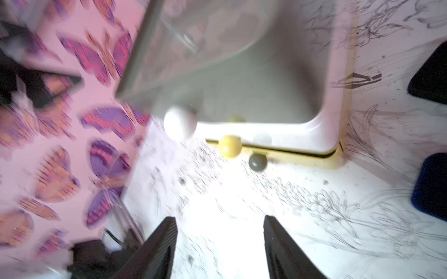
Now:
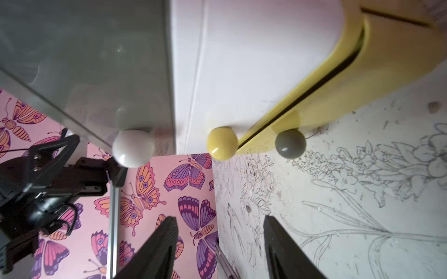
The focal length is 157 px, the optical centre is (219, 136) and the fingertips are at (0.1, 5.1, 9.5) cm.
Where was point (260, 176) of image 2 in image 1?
[209, 164]
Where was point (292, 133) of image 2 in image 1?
[263, 158]
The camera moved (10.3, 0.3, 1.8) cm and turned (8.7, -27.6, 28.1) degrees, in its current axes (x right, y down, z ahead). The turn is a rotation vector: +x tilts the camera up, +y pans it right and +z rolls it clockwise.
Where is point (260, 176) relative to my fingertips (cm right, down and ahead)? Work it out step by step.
Same point in image 1: (209, 164)
Lens distortion: small
Corrected for the turn = (209, 164) rotated by (-8.7, 27.6, -28.1) degrees = (311, 175)
Parallax in x = 311 − 260 = 51 px
Pixels from centre = 311 − 219 = 92 px
Depth = (focal length × move right − pixels from centre × move ahead) / parallax = (157 × 10.3 − 92 × 1.8) / 51 = (1617.1 − 165.6) / 51 = 1451.5 / 51 = 28.5 cm
Right of the camera ≈ 7.3 cm
Down from the camera ≈ 6.7 cm
Offset = (right, down, depth) − fingertips = (7.3, 6.7, 28.5) − (0.1, 5.1, 9.5) = (7.2, 1.6, 19.0) cm
Between the fingers? no
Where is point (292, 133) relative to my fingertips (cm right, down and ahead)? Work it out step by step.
Same point in image 1: (263, 158)
Lens distortion: small
Corrected for the turn = (263, 158) rotated by (-8.7, 27.6, -28.1) degrees = (382, 139)
Parallax in x = 382 − 292 = 90 px
Pixels from centre = 382 − 219 = 163 px
Depth = (focal length × move right − pixels from centre × move ahead) / parallax = (157 × 10.3 − 163 × 1.8) / 90 = (1617.1 − 293.4) / 90 = 1323.7 / 90 = 14.7 cm
Right of the camera = (x − centre x) × depth / focal length = (292 − 219) × 14.7 / 157 = 6.8 cm
Down from the camera = (y − centre y) × depth / focal length = (133 − 136) × 14.7 / 157 = -0.3 cm
Offset = (right, down, depth) − fingertips = (6.8, -0.3, 14.7) − (0.1, 5.1, 9.5) = (6.7, -5.4, 5.2) cm
Between the fingers? no
